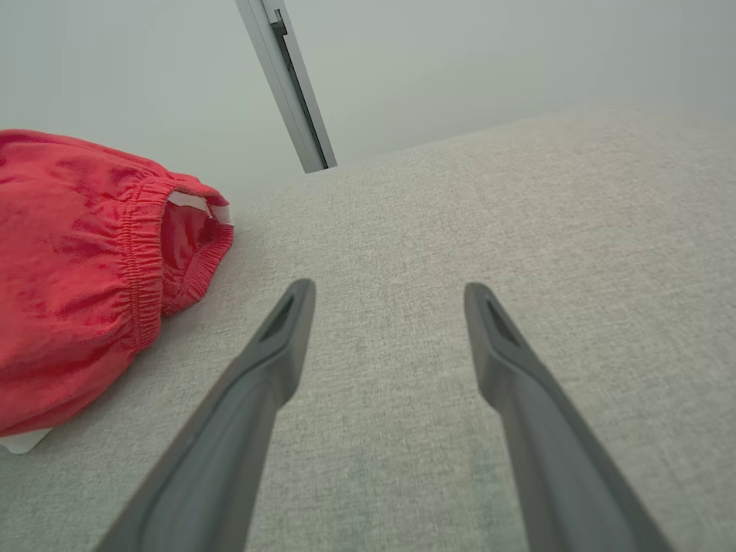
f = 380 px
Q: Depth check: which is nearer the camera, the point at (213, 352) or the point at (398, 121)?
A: The point at (213, 352) sits closer.
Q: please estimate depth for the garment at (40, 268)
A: Roughly 189mm from the viewpoint.
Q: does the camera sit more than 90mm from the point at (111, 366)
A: Yes.
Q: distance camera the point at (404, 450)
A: I'd estimate 151mm.
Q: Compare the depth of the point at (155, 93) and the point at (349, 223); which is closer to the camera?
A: The point at (349, 223) is in front.
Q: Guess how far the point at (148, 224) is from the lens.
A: Looks like 213mm.
